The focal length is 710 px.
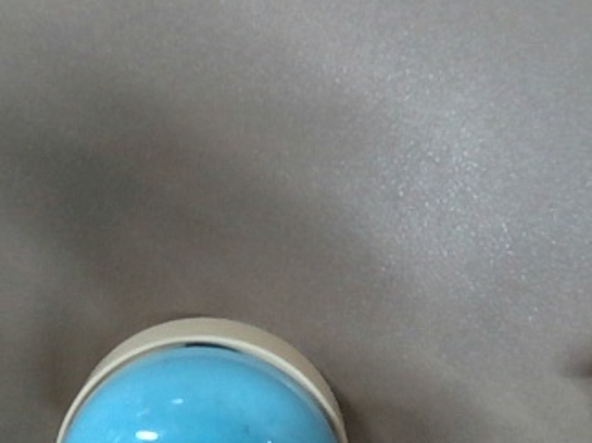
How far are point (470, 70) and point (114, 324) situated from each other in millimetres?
93

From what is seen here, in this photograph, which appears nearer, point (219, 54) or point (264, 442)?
point (264, 442)

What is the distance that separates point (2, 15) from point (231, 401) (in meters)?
0.092

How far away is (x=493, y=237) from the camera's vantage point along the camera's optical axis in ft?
0.504

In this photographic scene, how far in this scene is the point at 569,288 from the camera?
15.6 cm

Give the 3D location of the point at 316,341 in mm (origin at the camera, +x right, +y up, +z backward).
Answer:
(4, -26, -155)

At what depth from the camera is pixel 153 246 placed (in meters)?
0.151

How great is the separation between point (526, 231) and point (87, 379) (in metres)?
0.100

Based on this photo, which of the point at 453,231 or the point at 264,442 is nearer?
the point at 264,442

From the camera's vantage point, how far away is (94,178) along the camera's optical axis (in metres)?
0.149

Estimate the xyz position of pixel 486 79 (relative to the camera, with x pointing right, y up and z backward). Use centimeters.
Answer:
(4.0, 3.0, -15.0)

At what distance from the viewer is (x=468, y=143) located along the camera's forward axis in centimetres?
15.1

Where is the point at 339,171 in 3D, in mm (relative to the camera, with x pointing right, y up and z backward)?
(9, 11, -151)

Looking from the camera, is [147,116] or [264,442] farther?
[147,116]

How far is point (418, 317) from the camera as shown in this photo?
155mm

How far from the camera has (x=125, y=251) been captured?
0.151 meters

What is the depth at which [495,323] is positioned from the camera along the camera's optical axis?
156 millimetres

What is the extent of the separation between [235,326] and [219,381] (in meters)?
0.025

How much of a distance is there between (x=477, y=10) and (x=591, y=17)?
0.078 feet

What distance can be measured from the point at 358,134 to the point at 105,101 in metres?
0.054

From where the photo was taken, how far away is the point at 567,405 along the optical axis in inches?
6.24
